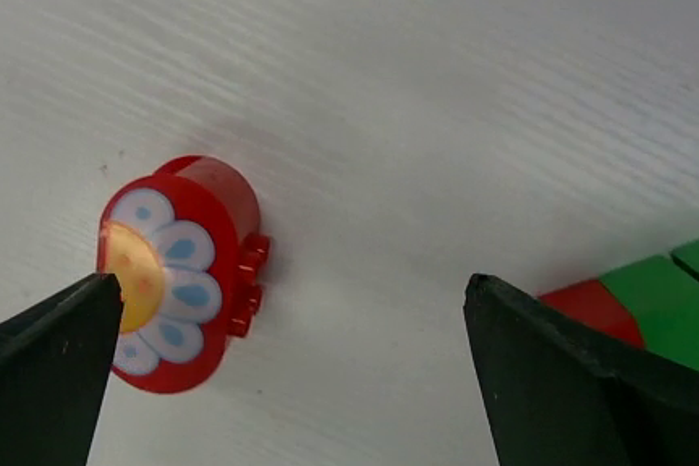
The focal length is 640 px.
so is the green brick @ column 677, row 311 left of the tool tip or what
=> no
